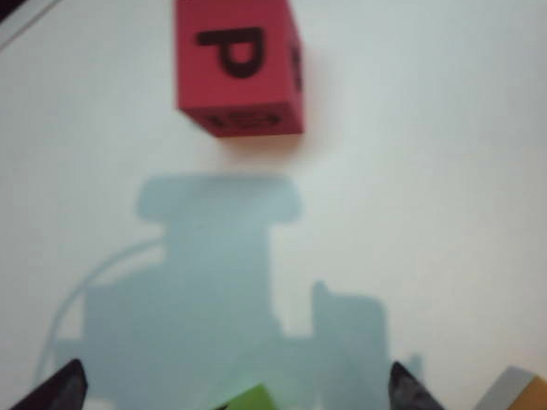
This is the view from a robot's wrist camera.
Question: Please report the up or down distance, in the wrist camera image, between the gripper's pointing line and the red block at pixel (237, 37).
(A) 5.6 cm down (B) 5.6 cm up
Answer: B

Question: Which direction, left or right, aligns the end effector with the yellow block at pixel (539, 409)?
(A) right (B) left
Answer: A

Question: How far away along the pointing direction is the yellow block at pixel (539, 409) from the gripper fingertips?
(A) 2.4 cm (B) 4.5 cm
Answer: B

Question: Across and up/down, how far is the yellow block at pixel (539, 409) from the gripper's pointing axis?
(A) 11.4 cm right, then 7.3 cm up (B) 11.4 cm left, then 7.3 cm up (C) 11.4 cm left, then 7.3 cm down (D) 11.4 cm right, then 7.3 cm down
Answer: D

